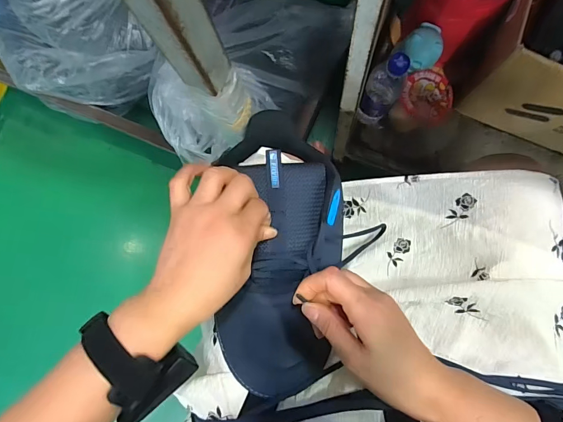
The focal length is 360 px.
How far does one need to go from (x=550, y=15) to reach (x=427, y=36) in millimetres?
202

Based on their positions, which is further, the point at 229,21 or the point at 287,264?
the point at 229,21

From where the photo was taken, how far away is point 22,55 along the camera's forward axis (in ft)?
2.429

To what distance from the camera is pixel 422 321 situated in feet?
1.268

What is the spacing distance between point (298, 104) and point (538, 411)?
65.3 centimetres

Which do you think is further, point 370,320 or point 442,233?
point 442,233

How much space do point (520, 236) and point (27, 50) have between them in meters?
0.911

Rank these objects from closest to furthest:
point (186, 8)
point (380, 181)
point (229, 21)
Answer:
1. point (186, 8)
2. point (380, 181)
3. point (229, 21)

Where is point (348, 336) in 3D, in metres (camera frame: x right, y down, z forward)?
(0.051, 0.095, 0.273)

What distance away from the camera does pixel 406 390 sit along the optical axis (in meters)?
0.253

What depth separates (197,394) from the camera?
0.380 meters

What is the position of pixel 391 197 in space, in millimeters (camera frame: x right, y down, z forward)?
(131, -16, 427)

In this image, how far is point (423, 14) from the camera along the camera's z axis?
59.4cm

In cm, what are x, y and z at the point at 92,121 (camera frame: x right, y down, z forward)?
(-47.4, -22.6, 92.6)

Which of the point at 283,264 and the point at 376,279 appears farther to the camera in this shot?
the point at 376,279

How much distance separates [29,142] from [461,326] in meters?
1.158

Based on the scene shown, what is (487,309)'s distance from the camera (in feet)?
1.161

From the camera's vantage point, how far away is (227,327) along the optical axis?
0.381 metres

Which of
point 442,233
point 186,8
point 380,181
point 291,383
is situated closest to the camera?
point 186,8

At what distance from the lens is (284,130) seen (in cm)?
38.4

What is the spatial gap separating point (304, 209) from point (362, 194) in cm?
11.5

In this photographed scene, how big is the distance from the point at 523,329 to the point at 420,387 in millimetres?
157

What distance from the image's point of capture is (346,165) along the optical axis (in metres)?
0.889
